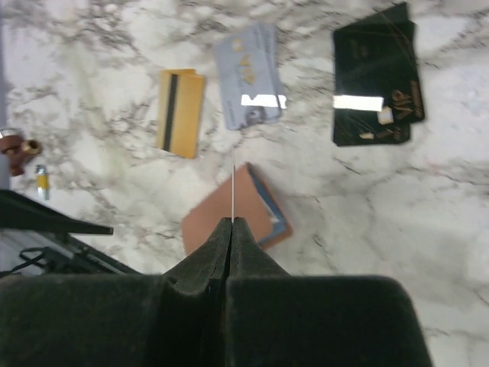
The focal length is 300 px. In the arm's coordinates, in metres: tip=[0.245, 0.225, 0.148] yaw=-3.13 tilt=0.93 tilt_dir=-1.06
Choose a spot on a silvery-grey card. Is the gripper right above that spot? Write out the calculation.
Silvery-grey card: at (248, 74)
Going straight down, the gripper lands at: (322, 195)
Offset right in the image ≈ -0.068 m
Offset up in the image ≈ 0.111 m
Image right, in the arm's axes = (cos(yaw), sin(yaw)) = (cos(-3.13), sin(-3.13)) = (-1.000, -0.012)
Image up, in the arm's axes = (-sin(yaw), cos(yaw)) = (0.012, -1.000)
Move = offset right * image right + offset up * image up = -0.068 * (-1.000, -0.012) + 0.111 * (0.012, -1.000) = (0.069, -0.110) m
Goal = tip + move = (0.245, 0.225) + (0.069, -0.110) = (0.314, 0.115) m
Length of the move = sqrt(0.069^2 + (-0.110)^2) = 0.130 m
Lined up (within 0.02 m)? 0.130 >= 0.02, so no
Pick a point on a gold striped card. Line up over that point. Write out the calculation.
Gold striped card: at (181, 112)
Going straight down, the gripper lands at: (322, 195)
Offset right in the image ≈ -0.156 m
Offset up in the image ≈ 0.084 m
Image right, in the arm's axes = (cos(yaw), sin(yaw)) = (cos(-3.13), sin(-3.13)) = (-1.000, -0.012)
Image up, in the arm's axes = (-sin(yaw), cos(yaw)) = (0.012, -1.000)
Move = offset right * image right + offset up * image up = -0.156 * (-1.000, -0.012) + 0.084 * (0.012, -1.000) = (0.157, -0.082) m
Goal = tip + move = (0.245, 0.225) + (0.157, -0.082) = (0.402, 0.143) m
Length of the move = sqrt(0.157^2 + (-0.082)^2) = 0.177 m
Lined up before the move (within 0.02 m)? 0.177 >= 0.02, so no
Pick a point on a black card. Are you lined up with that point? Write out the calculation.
Black card: at (376, 74)
Going straight down, the gripper lands at: (322, 195)
Offset right in the image ≈ 0.042 m
Offset up in the image ≈ 0.095 m
Image right, in the arm's axes = (cos(yaw), sin(yaw)) = (cos(-3.13), sin(-3.13)) = (-1.000, -0.012)
Image up, in the arm's axes = (-sin(yaw), cos(yaw)) = (0.012, -1.000)
Move = offset right * image right + offset up * image up = 0.042 * (-1.000, -0.012) + 0.095 * (0.012, -1.000) = (-0.041, -0.096) m
Goal = tip + move = (0.245, 0.225) + (-0.041, -0.096) = (0.204, 0.129) m
Length of the move = sqrt((-0.041)^2 + (-0.096)^2) = 0.104 m
Lined up (within 0.02 m)? 0.104 >= 0.02, so no
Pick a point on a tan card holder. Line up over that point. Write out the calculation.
Tan card holder: at (210, 214)
Going straight down, the gripper lands at: (322, 195)
Offset right in the image ≈ -0.102 m
Offset up in the image ≈ -0.021 m
Image right, in the arm's axes = (cos(yaw), sin(yaw)) = (cos(-3.13), sin(-3.13)) = (-1.000, -0.012)
Image up, in the arm's axes = (-sin(yaw), cos(yaw)) = (0.012, -1.000)
Move = offset right * image right + offset up * image up = -0.102 * (-1.000, -0.012) + (-0.021) * (0.012, -1.000) = (0.102, 0.022) m
Goal = tip + move = (0.245, 0.225) + (0.102, 0.022) = (0.347, 0.247) m
Length of the move = sqrt(0.102^2 + 0.022^2) = 0.104 m
Lined up before the move (within 0.02 m)? 0.104 >= 0.02, so no
